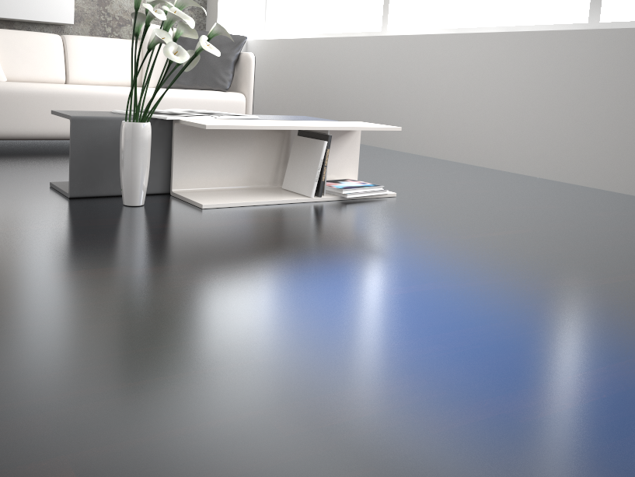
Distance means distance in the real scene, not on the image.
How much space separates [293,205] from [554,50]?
2126mm

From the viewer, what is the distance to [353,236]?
2270 millimetres

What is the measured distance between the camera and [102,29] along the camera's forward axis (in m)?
6.50

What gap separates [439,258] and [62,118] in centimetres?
273

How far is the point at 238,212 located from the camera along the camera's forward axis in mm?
2526

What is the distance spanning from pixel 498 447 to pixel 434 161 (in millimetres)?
3726

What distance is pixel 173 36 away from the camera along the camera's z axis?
2471 millimetres

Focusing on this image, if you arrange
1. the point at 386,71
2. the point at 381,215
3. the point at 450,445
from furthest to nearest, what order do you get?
the point at 386,71 > the point at 381,215 > the point at 450,445

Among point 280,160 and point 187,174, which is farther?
point 280,160

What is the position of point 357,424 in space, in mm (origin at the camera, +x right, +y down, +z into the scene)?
(60, 275, 1065)

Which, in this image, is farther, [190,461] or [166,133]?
[166,133]

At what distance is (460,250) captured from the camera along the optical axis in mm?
2181

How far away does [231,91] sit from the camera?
4779mm

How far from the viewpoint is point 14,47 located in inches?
166

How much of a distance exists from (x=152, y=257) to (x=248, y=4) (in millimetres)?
5700

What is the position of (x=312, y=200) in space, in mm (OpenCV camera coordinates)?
(-19, -159, 2840)

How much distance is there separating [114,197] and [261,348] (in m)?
1.55

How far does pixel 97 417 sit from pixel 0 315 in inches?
19.2

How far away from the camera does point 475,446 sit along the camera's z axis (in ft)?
3.38

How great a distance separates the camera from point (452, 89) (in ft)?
15.2

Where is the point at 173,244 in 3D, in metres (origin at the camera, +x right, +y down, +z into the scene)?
(-0.42, 0.02, 2.02)

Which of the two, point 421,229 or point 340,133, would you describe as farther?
point 340,133

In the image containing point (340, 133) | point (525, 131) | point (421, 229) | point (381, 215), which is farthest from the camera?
point (525, 131)
